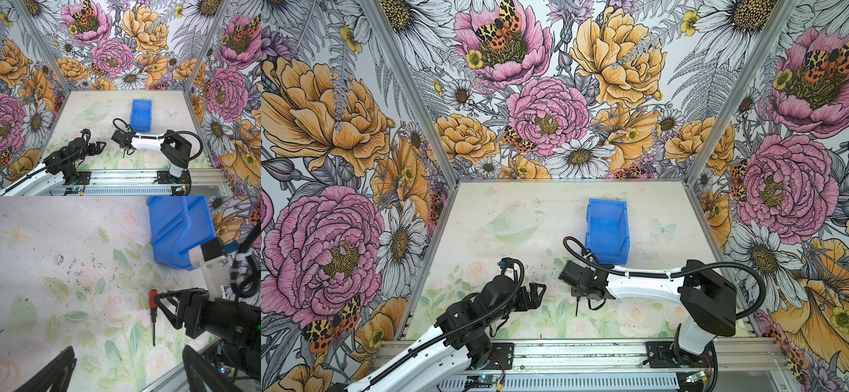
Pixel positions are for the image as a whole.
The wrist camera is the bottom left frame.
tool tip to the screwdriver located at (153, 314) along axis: 0.148 m
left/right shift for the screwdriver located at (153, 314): Right: 0.060 m
